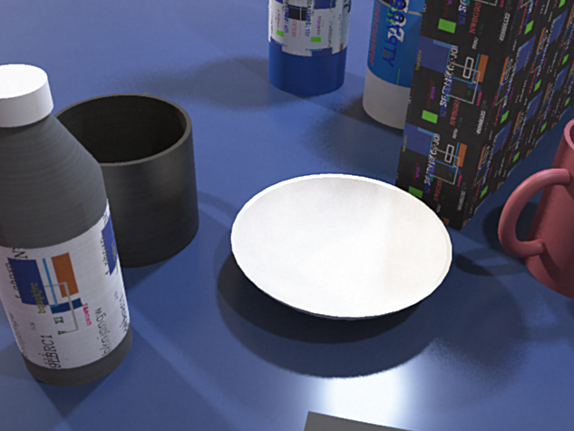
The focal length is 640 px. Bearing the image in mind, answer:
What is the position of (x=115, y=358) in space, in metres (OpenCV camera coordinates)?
(-0.094, 0.078, 0.352)

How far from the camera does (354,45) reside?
2.342 ft

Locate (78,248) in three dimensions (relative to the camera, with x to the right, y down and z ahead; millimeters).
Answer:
(-95, 15, 296)

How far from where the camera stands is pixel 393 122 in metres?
0.573

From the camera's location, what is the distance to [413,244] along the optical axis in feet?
1.403

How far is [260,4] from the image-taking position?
2.640 feet

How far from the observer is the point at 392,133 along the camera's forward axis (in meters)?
0.565

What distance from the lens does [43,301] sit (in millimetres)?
305

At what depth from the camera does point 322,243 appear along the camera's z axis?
43.8 cm

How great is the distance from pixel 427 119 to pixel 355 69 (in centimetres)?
25.2

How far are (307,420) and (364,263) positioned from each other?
14.9 centimetres

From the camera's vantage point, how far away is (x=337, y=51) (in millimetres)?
601

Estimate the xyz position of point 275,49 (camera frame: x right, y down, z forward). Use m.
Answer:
(-0.011, -0.155, 0.606)

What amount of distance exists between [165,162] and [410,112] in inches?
6.66

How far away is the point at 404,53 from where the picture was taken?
0.532 meters
